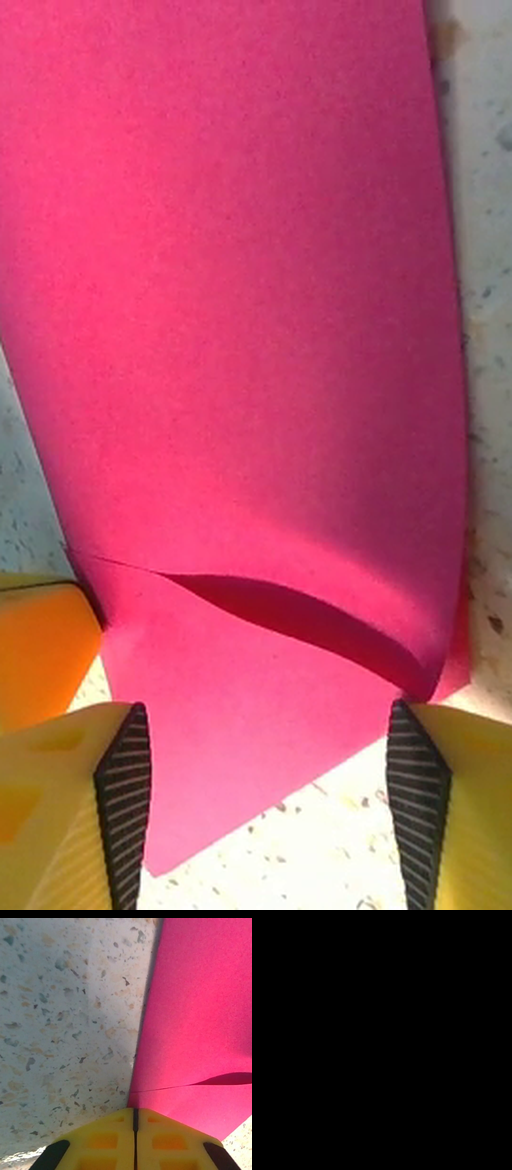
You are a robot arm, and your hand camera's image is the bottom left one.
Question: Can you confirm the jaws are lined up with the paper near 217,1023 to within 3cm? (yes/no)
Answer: no

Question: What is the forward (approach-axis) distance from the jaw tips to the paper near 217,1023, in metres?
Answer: 0.021m ahead.

